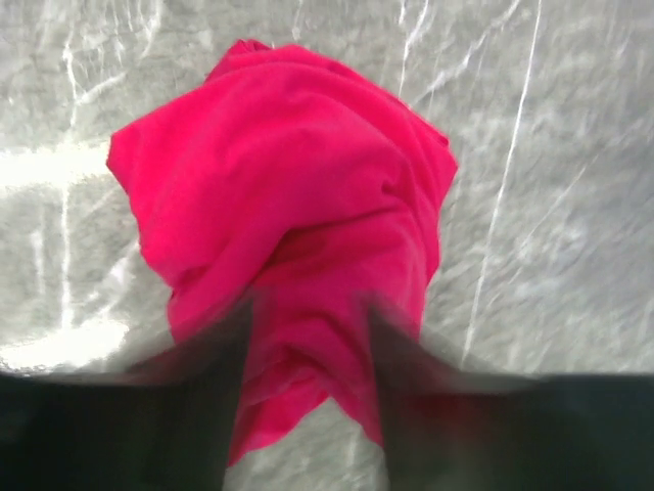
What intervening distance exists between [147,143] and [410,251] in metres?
0.142

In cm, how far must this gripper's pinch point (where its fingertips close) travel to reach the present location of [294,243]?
5.4

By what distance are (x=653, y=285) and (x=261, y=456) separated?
0.403 m

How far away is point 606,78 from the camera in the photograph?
1.094 ft

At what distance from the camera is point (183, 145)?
0.190m

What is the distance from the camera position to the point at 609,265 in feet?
1.203

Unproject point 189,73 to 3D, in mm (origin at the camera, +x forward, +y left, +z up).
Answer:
(224, 77, 99)

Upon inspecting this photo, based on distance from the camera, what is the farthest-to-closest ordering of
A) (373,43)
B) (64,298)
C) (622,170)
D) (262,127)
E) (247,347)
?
(622,170) → (373,43) → (64,298) → (262,127) → (247,347)

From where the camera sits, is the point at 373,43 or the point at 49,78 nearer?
the point at 49,78

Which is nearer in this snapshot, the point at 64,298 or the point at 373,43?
the point at 64,298

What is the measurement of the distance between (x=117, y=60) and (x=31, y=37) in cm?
3.8

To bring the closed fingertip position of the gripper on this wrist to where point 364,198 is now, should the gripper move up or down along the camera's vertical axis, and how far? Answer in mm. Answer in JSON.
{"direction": "up", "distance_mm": 42}

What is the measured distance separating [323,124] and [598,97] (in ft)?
0.905

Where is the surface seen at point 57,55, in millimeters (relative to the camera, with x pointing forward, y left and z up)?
(202, 137, 98)

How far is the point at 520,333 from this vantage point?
0.339 metres

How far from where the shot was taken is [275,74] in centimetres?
19.9

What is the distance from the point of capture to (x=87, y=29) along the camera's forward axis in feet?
0.671

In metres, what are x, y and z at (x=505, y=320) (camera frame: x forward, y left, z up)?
(0.331, -0.150, -0.060)

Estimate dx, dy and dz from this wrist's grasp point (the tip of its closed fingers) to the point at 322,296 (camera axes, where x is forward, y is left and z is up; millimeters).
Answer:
(39, -4, -5)

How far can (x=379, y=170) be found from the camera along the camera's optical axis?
206 millimetres

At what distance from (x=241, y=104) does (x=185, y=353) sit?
14.1 cm

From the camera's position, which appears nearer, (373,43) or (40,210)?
(40,210)

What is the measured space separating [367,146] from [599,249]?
11.09 inches

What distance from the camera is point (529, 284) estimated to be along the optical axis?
0.335 meters

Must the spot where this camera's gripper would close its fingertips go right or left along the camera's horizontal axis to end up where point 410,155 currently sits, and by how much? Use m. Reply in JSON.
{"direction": "right", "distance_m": 0.055}

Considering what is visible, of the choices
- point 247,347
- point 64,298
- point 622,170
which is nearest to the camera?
point 247,347

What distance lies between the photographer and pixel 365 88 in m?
0.217
